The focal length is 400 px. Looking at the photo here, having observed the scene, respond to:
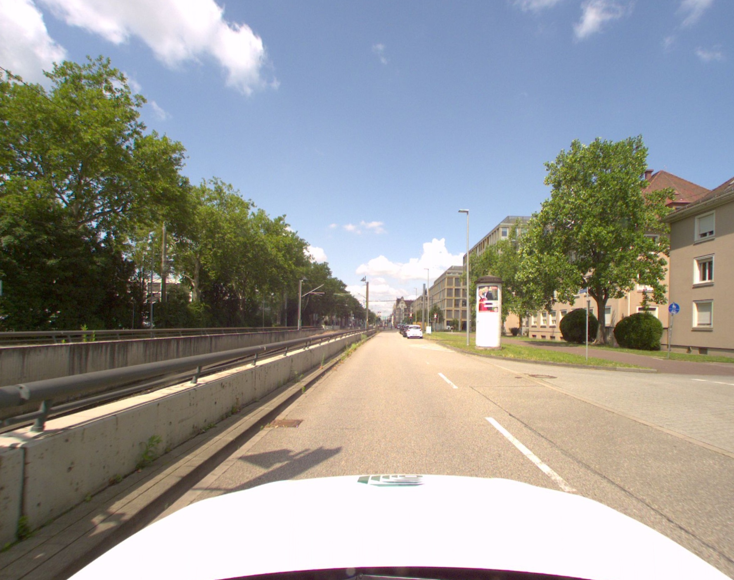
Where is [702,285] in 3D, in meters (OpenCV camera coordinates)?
(23.07, -0.27, 26.58)

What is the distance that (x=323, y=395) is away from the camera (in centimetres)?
903

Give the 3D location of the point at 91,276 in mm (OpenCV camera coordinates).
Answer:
(-18098, -785, 27433)

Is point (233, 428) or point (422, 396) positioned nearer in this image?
point (233, 428)

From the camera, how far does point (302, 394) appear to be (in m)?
9.03

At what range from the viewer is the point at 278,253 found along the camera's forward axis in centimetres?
5959

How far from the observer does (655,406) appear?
752cm

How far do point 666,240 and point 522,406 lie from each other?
108 feet

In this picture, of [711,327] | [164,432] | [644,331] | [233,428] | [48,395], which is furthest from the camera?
[644,331]

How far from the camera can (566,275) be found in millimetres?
28105

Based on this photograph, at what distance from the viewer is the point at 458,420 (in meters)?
6.36

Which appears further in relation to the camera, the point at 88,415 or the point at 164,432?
the point at 164,432

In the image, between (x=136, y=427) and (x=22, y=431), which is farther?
(x=136, y=427)

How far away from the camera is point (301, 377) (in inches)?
418

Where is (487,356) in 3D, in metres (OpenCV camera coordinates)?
(5.95, 3.23, 19.10)

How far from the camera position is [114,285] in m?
31.0

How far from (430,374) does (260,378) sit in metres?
6.50

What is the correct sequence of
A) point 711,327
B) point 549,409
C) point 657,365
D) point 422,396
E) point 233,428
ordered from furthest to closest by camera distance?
1. point 711,327
2. point 657,365
3. point 422,396
4. point 549,409
5. point 233,428

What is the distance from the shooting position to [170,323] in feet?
130

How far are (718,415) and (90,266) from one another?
105 feet

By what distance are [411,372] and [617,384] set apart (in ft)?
19.6

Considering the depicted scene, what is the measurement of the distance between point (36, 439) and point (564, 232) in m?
32.4

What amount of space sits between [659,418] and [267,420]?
649 cm
